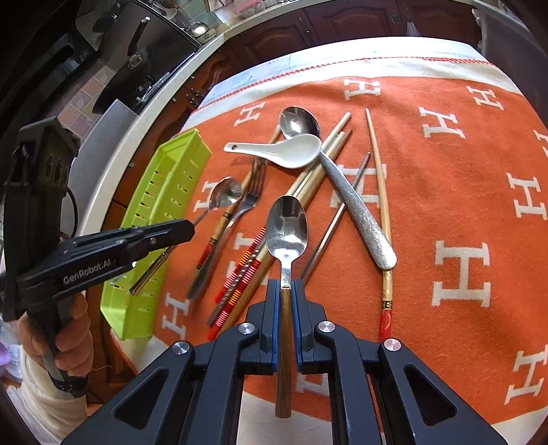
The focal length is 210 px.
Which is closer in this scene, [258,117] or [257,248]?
[257,248]

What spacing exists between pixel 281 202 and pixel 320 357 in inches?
4.01

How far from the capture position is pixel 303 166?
0.201 meters

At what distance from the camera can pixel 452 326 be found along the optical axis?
0.288 ft

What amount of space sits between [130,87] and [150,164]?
0.533m

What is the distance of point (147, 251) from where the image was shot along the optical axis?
0.124m

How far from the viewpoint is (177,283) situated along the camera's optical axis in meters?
0.223

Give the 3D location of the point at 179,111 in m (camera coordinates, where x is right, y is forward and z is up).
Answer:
(-0.275, 0.511, 0.322)

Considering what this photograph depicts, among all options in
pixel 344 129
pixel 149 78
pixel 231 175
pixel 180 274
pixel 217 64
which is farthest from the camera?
pixel 217 64

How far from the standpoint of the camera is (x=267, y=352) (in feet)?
0.229

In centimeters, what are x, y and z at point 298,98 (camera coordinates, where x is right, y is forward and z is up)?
(3.2, 26.1, 17.5)

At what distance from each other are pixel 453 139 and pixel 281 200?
17.3 centimetres

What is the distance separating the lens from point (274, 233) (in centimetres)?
13.8

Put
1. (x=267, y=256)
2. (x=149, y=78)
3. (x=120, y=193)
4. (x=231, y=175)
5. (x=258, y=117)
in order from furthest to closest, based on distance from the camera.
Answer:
(x=149, y=78) → (x=120, y=193) → (x=258, y=117) → (x=231, y=175) → (x=267, y=256)

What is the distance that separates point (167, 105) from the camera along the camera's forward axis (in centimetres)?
46.7

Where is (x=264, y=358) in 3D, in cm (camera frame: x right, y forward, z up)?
(-0.4, 6.7, -5.0)

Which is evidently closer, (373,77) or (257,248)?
(257,248)

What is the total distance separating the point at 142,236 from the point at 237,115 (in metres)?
0.271

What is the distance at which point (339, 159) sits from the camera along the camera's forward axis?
186mm

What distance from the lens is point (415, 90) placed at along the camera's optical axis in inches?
6.89

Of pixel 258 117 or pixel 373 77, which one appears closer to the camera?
pixel 373 77

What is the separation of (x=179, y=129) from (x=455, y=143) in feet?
2.010

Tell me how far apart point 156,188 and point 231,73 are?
26.43 inches
